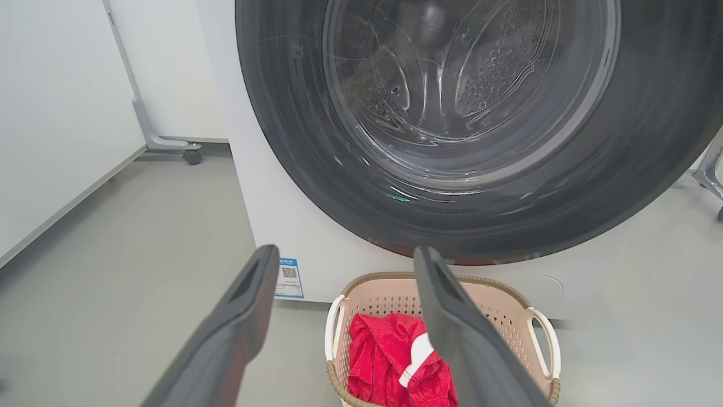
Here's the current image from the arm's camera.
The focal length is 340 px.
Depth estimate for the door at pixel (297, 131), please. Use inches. roughly 16.5 in
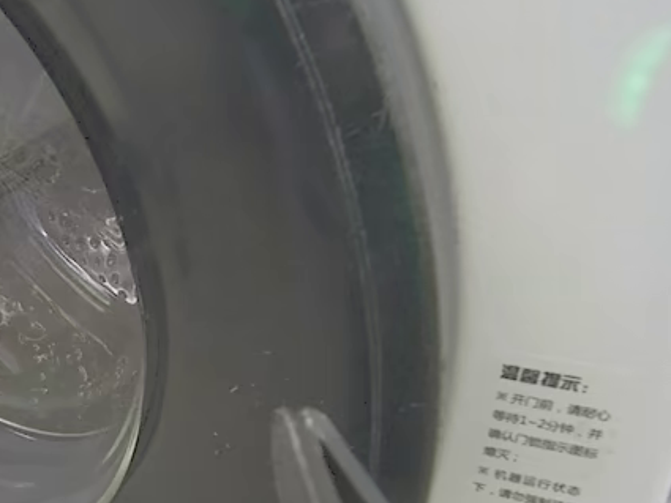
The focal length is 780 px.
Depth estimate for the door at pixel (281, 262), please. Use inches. roughly 7.3 in
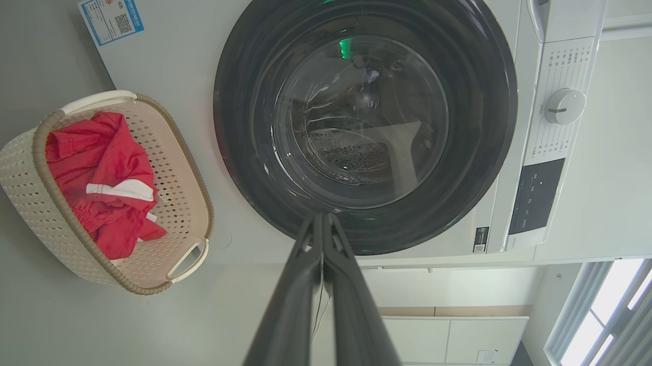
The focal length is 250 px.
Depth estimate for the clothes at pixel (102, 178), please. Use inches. roughly 12.6 in
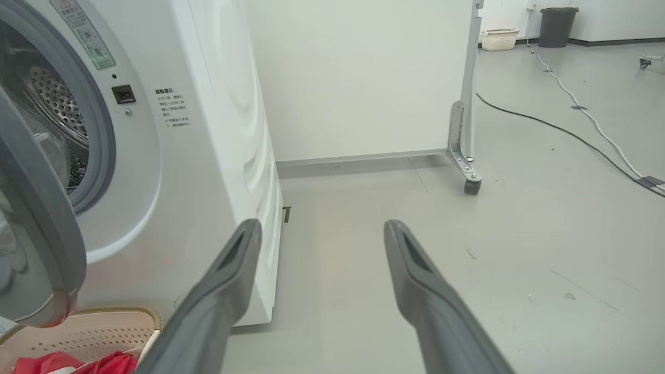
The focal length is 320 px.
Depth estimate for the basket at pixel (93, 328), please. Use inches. roughly 18.3 in
